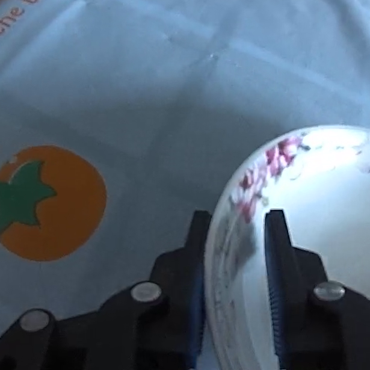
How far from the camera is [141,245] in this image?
15.2cm

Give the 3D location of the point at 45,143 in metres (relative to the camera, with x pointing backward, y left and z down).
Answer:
(-0.164, 0.066, -0.017)

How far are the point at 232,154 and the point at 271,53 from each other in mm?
83

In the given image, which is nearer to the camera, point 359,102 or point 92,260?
point 92,260

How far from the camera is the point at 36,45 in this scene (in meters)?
0.186

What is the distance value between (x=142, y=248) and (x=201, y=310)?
0.219ft

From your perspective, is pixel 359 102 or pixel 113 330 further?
pixel 359 102

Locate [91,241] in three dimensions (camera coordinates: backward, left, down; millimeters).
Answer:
(-149, 39, 24)

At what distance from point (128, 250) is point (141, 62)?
0.340 ft

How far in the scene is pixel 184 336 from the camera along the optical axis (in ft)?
0.238

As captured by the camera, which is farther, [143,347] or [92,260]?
[92,260]

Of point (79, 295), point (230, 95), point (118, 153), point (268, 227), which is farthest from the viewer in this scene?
point (230, 95)

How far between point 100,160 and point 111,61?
0.061m

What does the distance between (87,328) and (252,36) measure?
202mm

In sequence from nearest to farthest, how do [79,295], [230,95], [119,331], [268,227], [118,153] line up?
[119,331] → [268,227] → [79,295] → [118,153] → [230,95]

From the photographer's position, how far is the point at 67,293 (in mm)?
138

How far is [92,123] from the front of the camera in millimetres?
173

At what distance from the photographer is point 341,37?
0.239 m

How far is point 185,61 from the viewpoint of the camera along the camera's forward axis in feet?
0.657

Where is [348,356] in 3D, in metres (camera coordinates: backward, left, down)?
(-0.058, -0.028, 0.033)

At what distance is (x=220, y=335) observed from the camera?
0.287 feet

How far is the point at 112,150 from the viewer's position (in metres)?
0.169
